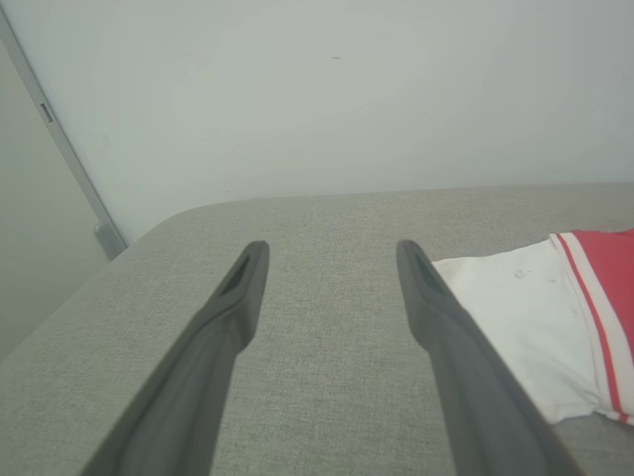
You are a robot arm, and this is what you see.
point (491, 324) to point (336, 361) straight line (meters): 0.11
point (2, 186) to point (95, 106) straight line (meters): 0.22
point (129, 71) to point (395, 306) straight line (meters): 0.65
